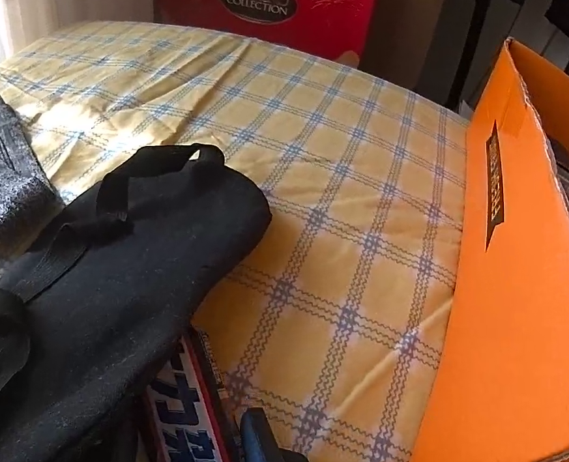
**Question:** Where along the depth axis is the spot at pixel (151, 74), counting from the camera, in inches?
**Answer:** Approximately 10.5 inches.

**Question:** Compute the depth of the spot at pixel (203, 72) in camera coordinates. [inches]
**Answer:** Approximately 11.1 inches.

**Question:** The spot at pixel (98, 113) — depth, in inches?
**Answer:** Approximately 8.9 inches.

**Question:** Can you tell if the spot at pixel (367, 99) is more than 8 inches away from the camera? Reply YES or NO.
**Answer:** YES.

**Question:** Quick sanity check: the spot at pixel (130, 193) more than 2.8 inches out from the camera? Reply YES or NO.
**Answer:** YES.

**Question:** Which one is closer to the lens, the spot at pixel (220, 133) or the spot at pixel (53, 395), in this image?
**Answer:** The spot at pixel (53, 395).

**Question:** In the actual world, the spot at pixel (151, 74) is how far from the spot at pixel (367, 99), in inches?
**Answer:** Approximately 6.2 inches.

